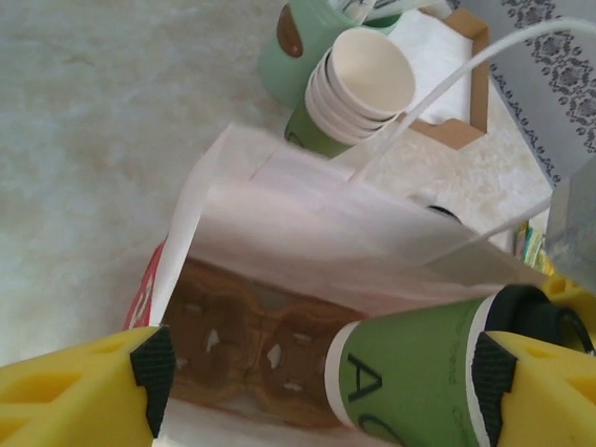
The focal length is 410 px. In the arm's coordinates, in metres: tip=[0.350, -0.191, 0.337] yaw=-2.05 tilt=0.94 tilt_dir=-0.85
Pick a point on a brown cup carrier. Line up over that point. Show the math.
Brown cup carrier: pixel (238, 332)
Going straight down, the gripper lands at: (158, 362)
Gap right in the image ≈ 0.061 m
Gap up in the image ≈ 0.027 m
Image right, in the arm's axes = (cos(yaw), sin(yaw)) = (cos(-2.05), sin(-2.05)) = (-0.461, -0.887)
Image up, in the arm's axes = (-sin(yaw), cos(yaw)) = (0.887, -0.461)
Move = gap right × image right + gap up × image up = 0.061 × (-0.461, -0.887) + 0.027 × (0.887, -0.461) = (-0.004, -0.067) m
New position = tip + move = (0.350, -0.191) + (-0.004, -0.067) = (0.346, -0.258) m
Distance to move = √((-0.004)² + (-0.067)²) = 0.067 m
Lined up before moving (within 0.02 m)? 0.067 ≥ 0.02, so no
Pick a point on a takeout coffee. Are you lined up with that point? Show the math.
Takeout coffee: pixel (406, 374)
Going straight down, the gripper lands at: (158, 362)
Gap right in the image ≈ 0.083 m
Gap up in the image ≈ -0.005 m
Image right, in the arm's axes = (cos(yaw), sin(yaw)) = (cos(-2.05), sin(-2.05)) = (-0.461, -0.887)
Image up, in the arm's axes = (-sin(yaw), cos(yaw)) = (0.887, -0.461)
Move = gap right × image right + gap up × image up = 0.083 × (-0.461, -0.887) + (-0.005) × (0.887, -0.461) = (-0.043, -0.071) m
New position = tip + move = (0.350, -0.191) + (-0.043, -0.071) = (0.307, -0.262) m
Distance to move = √((-0.043)² + (-0.071)²) = 0.083 m
Lined up (within 0.02 m)? 0.083 ≥ 0.02, so no
